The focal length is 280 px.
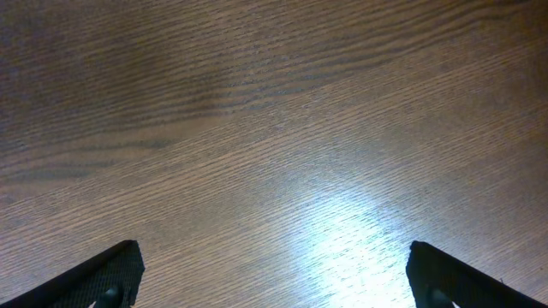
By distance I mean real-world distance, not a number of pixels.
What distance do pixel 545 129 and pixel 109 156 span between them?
0.342 metres

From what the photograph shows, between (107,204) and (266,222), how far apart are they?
0.342ft

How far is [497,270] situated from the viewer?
0.786 feet

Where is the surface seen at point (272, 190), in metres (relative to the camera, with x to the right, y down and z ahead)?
(0.001, 0.026, 0.195)

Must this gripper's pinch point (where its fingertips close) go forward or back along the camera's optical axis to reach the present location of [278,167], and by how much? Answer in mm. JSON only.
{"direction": "forward", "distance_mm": 99}

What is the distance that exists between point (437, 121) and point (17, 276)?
1.002 feet

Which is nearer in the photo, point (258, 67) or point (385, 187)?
point (258, 67)

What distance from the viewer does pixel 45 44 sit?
0.528ft

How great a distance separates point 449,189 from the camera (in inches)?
8.77

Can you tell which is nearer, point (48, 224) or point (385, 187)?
point (48, 224)

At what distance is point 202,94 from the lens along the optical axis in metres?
0.180

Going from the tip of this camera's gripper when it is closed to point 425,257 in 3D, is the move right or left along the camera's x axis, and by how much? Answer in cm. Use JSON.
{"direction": "right", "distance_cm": 4.7}

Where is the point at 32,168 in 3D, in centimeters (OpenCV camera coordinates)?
(-14.4, 1.0, 16.5)

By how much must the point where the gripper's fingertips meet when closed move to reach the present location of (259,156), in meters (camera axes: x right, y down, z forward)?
(-0.008, -0.033, 0.096)

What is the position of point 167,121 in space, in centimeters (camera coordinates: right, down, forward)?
(-6.7, -2.0, 17.7)

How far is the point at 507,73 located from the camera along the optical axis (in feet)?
0.733

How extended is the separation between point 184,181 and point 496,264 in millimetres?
270

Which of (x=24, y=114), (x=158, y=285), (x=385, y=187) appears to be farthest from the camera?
(x=385, y=187)

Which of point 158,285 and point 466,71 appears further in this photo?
point 466,71

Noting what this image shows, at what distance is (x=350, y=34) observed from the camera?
0.641ft

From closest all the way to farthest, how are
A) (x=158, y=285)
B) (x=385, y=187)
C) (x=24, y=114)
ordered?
(x=24, y=114) < (x=158, y=285) < (x=385, y=187)

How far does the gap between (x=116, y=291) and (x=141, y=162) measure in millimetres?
108

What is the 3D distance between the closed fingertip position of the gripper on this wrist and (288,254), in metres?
0.114

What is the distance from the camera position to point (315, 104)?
195 millimetres

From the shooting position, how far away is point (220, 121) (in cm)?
18.4

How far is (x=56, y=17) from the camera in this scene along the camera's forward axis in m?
0.161

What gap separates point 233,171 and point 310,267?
0.092 metres
